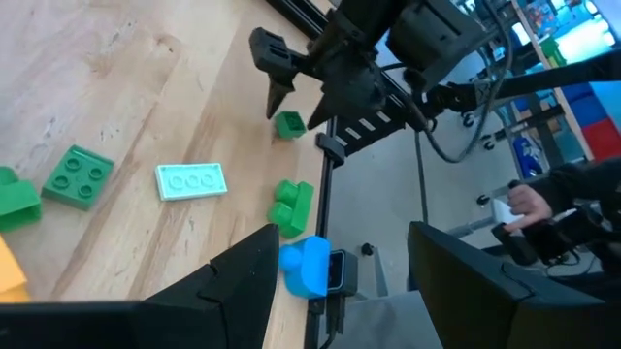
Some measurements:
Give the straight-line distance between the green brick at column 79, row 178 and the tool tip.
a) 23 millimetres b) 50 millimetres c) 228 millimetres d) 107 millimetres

c)

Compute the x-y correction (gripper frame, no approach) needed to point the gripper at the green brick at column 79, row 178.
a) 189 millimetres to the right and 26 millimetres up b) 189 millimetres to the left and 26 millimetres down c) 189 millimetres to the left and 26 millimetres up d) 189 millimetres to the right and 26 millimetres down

b)

